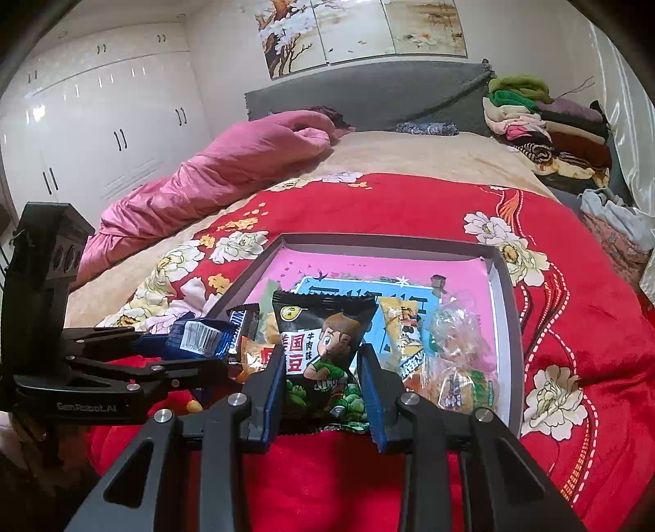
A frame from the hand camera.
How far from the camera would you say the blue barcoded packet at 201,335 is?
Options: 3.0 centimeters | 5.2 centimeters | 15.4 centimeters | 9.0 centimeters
15.4 centimeters

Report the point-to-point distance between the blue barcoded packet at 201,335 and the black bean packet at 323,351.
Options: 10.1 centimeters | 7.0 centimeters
10.1 centimeters

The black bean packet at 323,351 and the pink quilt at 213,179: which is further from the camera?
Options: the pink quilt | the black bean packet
the pink quilt

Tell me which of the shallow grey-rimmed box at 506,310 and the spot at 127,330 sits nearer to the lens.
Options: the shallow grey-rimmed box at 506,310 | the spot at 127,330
the spot at 127,330

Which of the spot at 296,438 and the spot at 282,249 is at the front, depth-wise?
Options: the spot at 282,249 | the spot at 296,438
the spot at 296,438

